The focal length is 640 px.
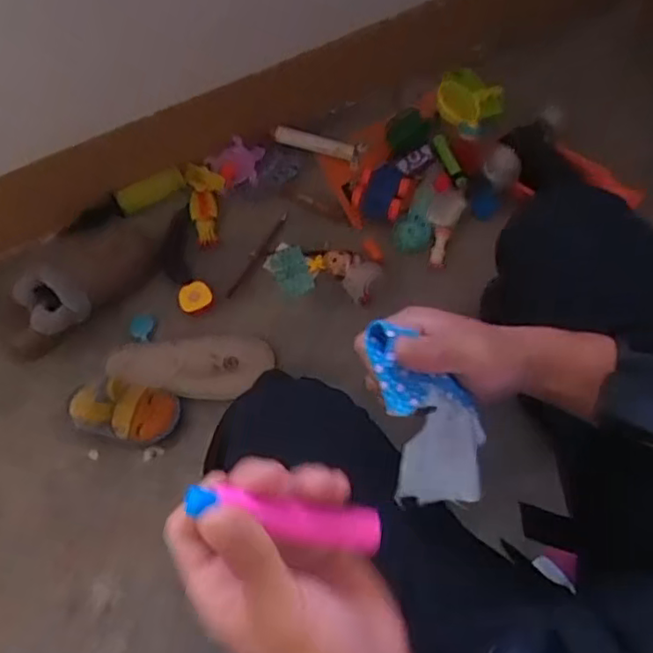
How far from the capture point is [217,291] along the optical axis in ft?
3.49

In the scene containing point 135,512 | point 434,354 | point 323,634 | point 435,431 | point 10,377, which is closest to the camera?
point 323,634

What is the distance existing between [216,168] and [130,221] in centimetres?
17.3

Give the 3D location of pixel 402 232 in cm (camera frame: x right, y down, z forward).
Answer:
(12.5, -15.3, 105.1)

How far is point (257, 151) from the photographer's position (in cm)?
110.6

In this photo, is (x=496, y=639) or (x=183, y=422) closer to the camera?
(x=496, y=639)

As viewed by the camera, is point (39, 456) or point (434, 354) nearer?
point (434, 354)

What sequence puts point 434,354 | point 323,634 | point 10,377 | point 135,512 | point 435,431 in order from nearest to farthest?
point 323,634 < point 434,354 < point 435,431 < point 135,512 < point 10,377

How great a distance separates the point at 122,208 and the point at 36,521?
1.685 ft

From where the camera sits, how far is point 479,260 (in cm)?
101.3

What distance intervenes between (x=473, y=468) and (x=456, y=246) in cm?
64.1

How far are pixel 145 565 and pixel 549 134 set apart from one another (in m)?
0.93

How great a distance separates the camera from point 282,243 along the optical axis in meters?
1.09

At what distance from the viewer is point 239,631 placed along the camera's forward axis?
27.7 cm

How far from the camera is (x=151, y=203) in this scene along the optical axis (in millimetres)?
1078

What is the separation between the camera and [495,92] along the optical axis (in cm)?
112.4

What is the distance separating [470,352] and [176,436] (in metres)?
0.67

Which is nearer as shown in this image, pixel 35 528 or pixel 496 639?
pixel 496 639

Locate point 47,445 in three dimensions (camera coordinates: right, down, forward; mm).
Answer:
(-436, 186, 1002)

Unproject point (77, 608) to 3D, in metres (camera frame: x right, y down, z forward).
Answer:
(-0.343, 0.389, 0.885)

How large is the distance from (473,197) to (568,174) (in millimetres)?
197

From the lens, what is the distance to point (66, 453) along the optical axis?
0.99 m

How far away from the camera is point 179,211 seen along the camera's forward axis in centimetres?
106.8
